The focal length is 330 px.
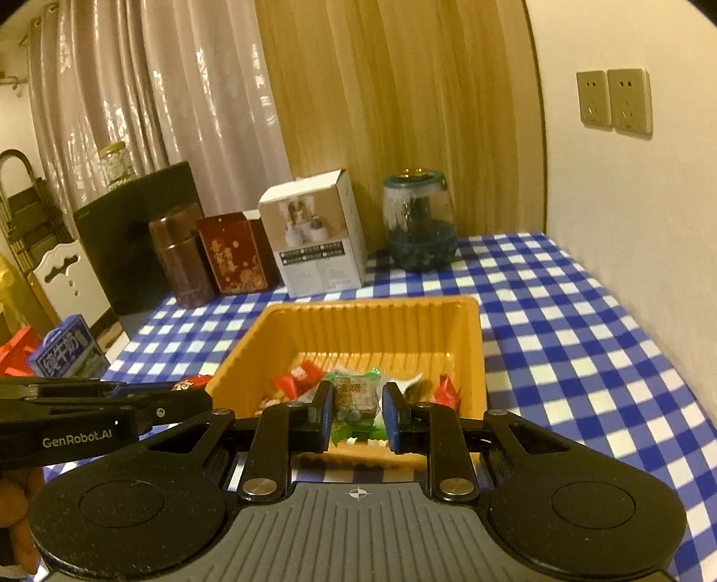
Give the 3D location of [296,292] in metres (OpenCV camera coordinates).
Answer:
(-0.104, -0.028, 0.573)

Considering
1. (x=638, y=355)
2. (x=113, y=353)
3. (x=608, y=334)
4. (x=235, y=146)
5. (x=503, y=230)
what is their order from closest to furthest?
(x=638, y=355) → (x=608, y=334) → (x=503, y=230) → (x=113, y=353) → (x=235, y=146)

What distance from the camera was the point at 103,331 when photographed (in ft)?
3.997

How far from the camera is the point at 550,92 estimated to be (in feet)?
1.439

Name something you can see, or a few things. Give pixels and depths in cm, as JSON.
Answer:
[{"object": "orange tray", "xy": [372, 305], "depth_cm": 39.3}, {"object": "dark cabinet", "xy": [135, 233], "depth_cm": 76.2}, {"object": "green-and-brown candy packet", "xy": [354, 394], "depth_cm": 12.9}]

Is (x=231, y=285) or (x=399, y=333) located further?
(x=231, y=285)

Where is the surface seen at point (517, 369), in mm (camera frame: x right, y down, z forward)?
(180, 68, 341)

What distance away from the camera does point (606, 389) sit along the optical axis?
0.916ft

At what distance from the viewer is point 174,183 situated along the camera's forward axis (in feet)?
2.725

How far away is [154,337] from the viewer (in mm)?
543

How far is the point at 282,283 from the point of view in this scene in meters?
0.626

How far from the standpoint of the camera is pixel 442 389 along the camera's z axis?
11.33 inches

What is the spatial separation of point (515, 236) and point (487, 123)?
9.17 inches

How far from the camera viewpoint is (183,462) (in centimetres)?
5.9

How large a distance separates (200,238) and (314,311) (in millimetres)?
323

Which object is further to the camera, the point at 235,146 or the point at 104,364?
the point at 235,146

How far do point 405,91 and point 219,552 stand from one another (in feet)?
2.094

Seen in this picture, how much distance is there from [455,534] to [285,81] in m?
0.652
